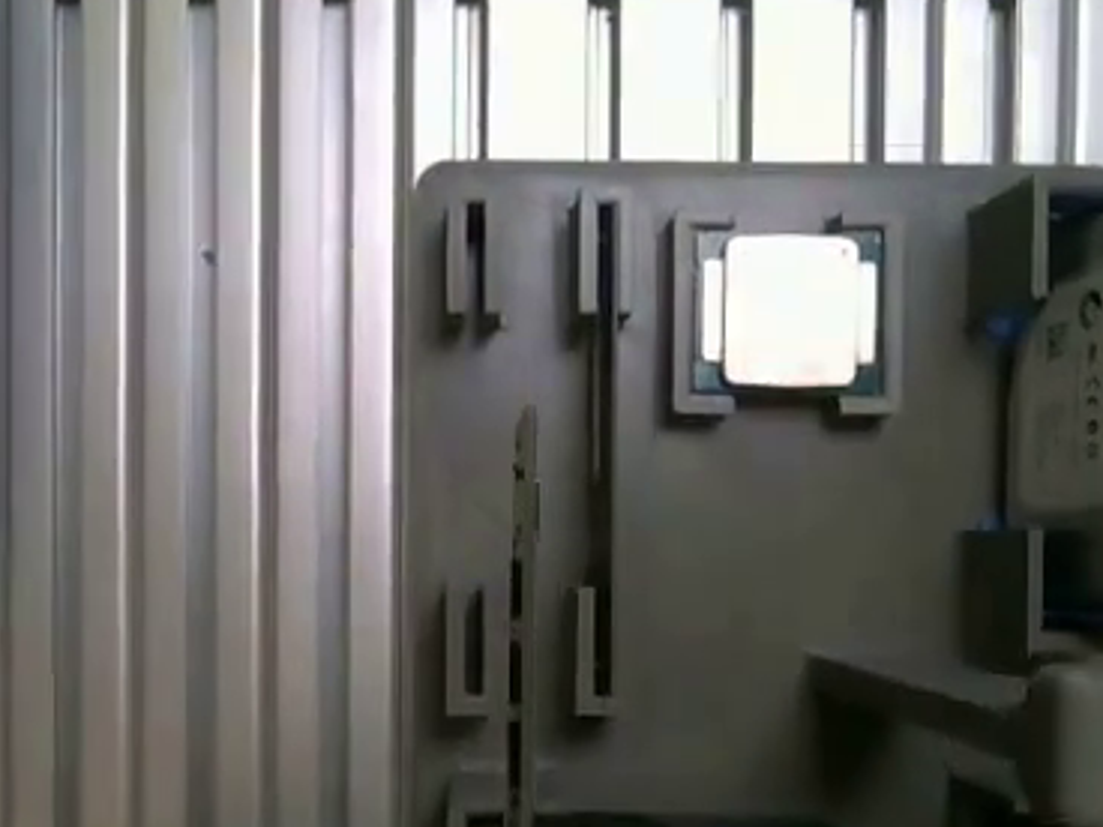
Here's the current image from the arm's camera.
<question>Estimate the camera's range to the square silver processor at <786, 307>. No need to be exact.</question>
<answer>I'd say 33 centimetres.</answer>
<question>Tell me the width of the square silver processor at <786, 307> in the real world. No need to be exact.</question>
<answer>I'd say 5 centimetres.</answer>
